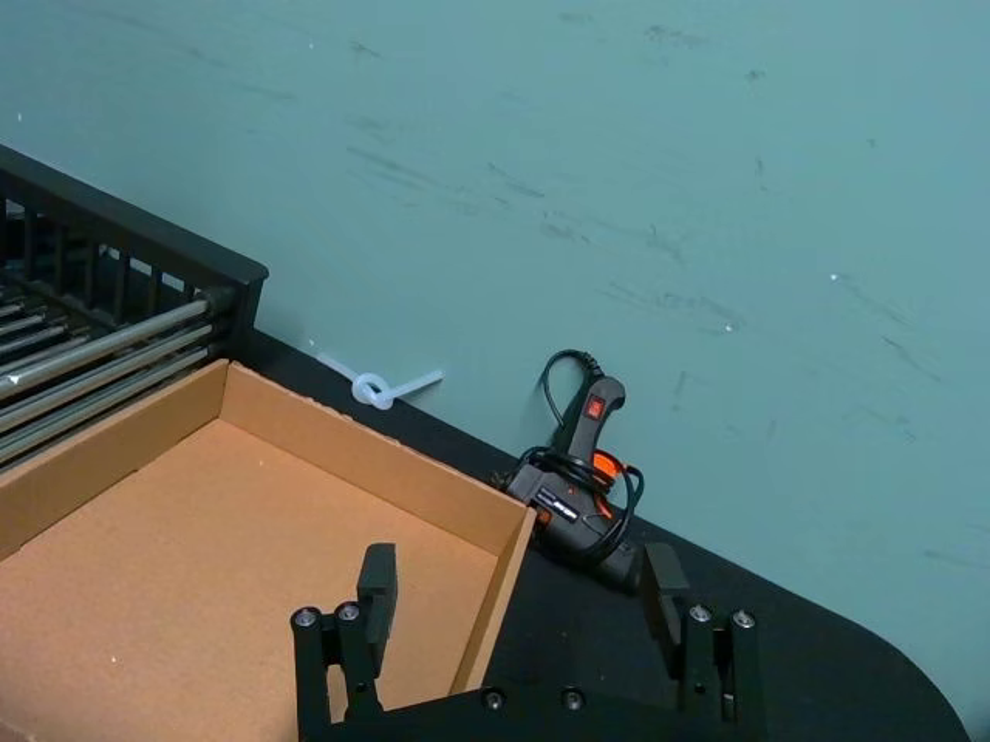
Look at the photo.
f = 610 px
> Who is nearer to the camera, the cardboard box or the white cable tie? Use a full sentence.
Between the cardboard box and the white cable tie, the one that comes first in depth is the cardboard box.
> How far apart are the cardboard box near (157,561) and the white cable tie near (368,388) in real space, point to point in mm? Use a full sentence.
The distance of the cardboard box near (157,561) from the white cable tie near (368,388) is about 192 mm.
